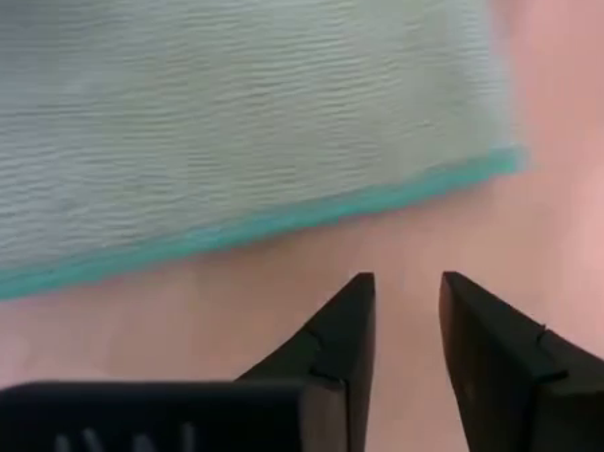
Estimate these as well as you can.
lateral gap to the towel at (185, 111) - 0.06 m to the left
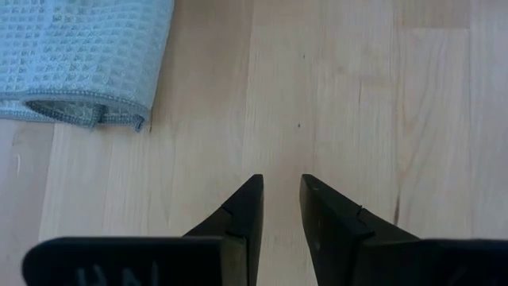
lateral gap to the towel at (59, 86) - 0.12 m to the left
